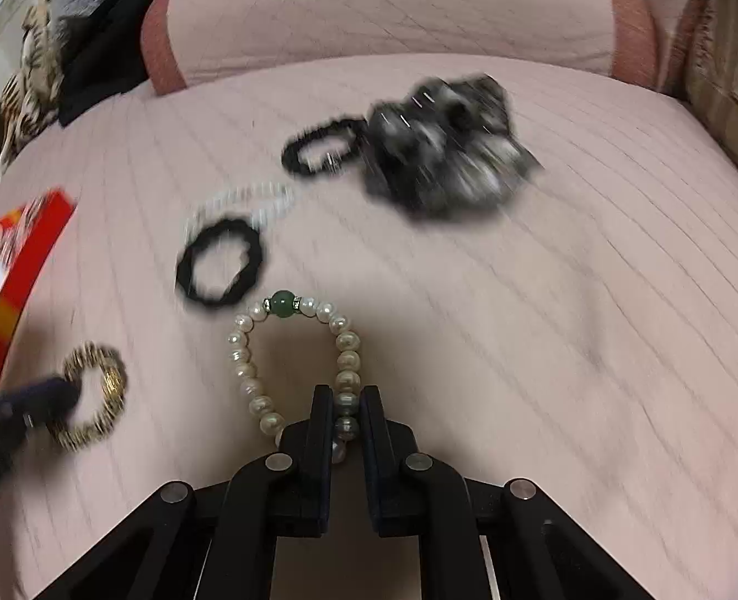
Compared with pixel (383, 557), is pixel (198, 237) farther from the camera? Yes.
What depth would a depth sensor at the camera report for pixel (250, 102) (cm)? About 27 centimeters.
What's the distance from my viewpoint to pixel (508, 239) (cm)? About 16 centimeters.
Along the viewing direction, how far away is pixel (214, 425) (cm)? About 12 centimeters.
Next, the distance between pixel (430, 124) and pixel (383, 557). (in cm) About 18 centimeters.
Estimate the distance that separates pixel (198, 237) and pixel (214, 425). (in cm) About 10 centimeters.
the depth at pixel (282, 317) (cm)? About 15 centimeters.
dist pixel (508, 239) to pixel (250, 102) (cm)? About 27 centimeters.
